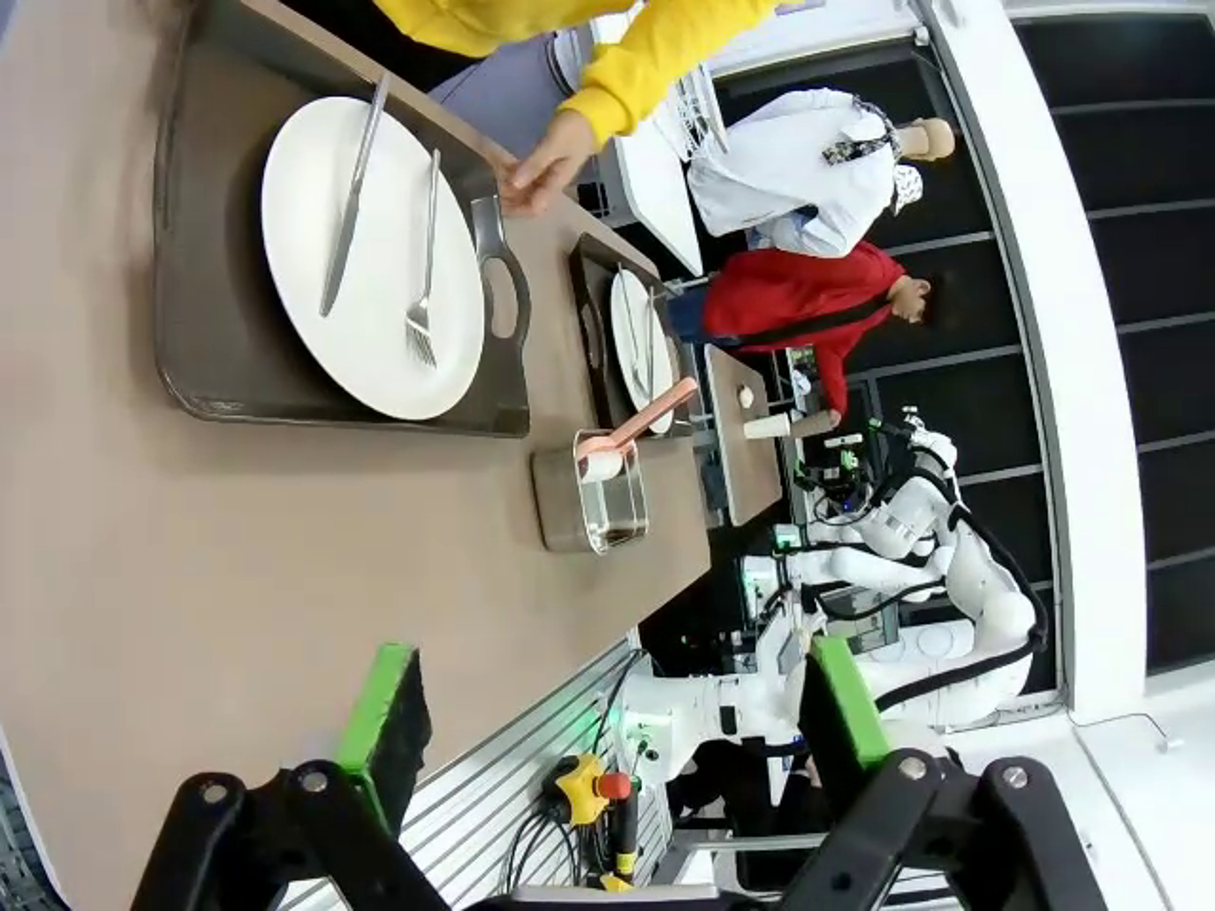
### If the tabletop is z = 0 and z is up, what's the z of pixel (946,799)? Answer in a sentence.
It's 32.9 cm up.

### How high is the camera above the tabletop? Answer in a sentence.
The camera is at 32.2 cm.

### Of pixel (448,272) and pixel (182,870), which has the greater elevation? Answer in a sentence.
Pixel (182,870) is higher.

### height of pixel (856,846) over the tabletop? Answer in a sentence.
Its height is 31.5 cm.

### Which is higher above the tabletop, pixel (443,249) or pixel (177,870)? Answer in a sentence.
It's pixel (177,870).

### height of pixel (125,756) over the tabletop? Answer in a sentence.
It's 0.0 cm up.

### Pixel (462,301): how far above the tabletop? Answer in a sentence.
It's 2.3 cm up.

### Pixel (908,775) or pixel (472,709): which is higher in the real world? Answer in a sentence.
Pixel (908,775) is higher.

